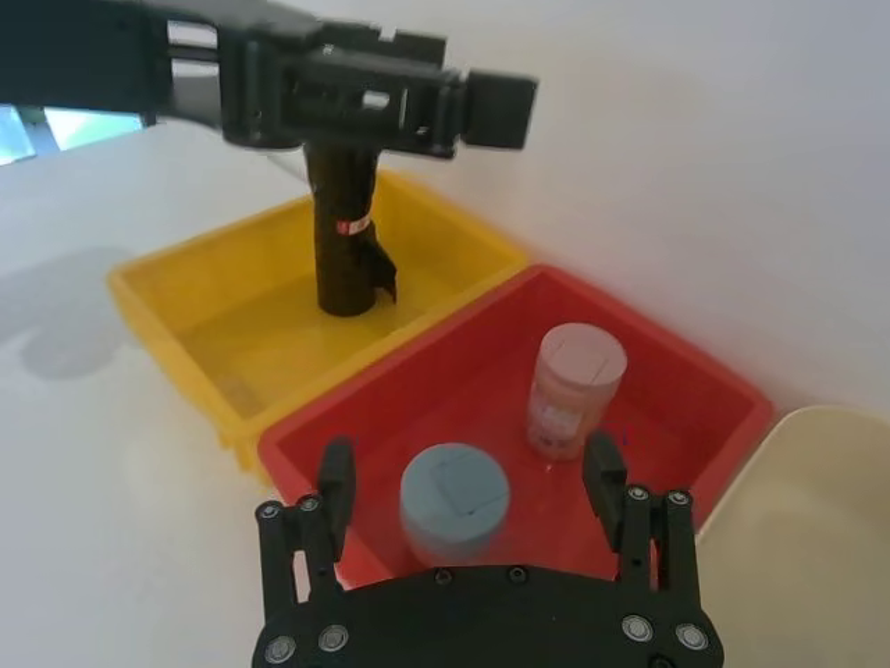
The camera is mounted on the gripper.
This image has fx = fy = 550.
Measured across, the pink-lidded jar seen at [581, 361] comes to 4.6cm.
